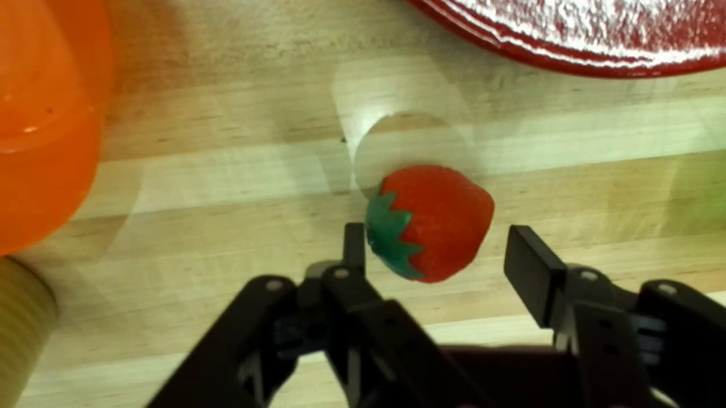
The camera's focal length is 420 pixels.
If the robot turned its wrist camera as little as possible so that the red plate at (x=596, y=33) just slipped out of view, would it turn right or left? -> left
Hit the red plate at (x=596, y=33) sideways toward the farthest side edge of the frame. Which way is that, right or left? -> left
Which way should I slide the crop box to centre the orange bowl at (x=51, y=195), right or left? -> left
